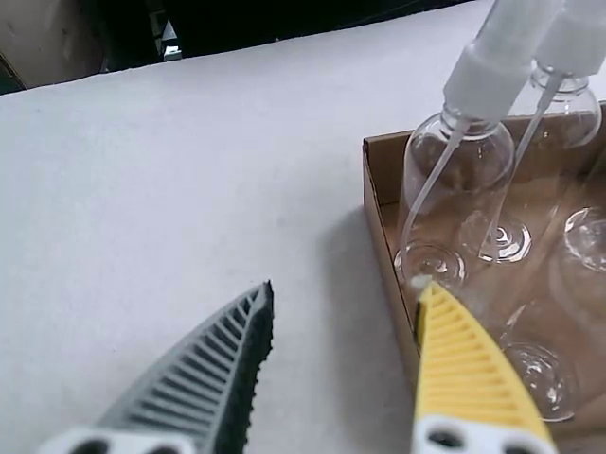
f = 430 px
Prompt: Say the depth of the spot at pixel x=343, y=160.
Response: 29.8 centimeters

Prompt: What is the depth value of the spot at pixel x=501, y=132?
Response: 16.9 centimeters

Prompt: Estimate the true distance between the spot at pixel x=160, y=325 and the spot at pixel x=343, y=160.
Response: 16.0 centimeters

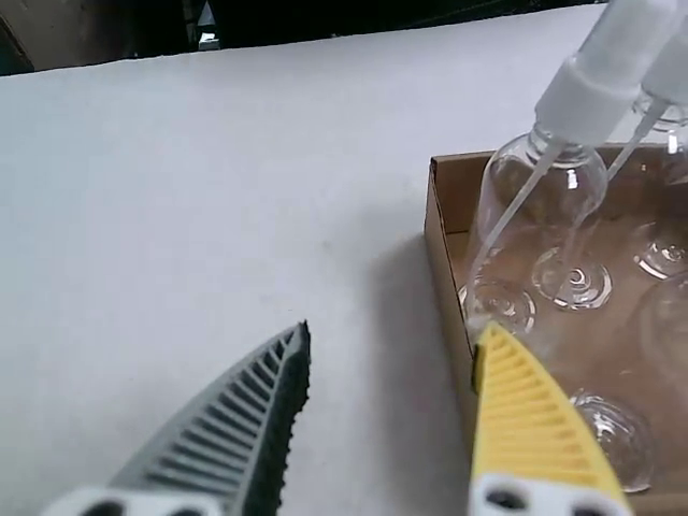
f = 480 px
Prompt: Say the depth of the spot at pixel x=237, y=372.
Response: 10.8 centimeters

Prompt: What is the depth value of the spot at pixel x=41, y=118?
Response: 35.2 centimeters

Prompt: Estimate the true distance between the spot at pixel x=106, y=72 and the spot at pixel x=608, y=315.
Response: 39.3 centimeters

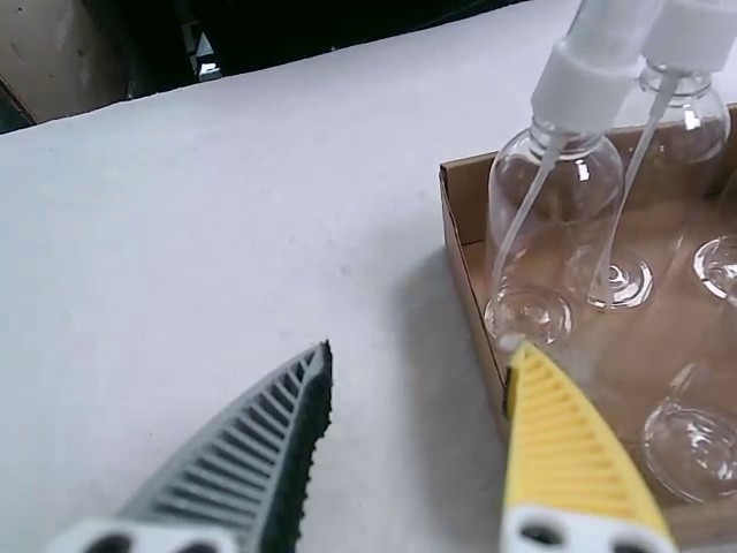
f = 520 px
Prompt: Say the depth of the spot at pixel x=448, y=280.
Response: 25.5 centimeters

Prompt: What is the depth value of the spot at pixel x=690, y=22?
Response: 15.7 centimeters

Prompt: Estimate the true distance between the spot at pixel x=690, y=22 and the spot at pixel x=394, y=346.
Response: 15.9 centimeters

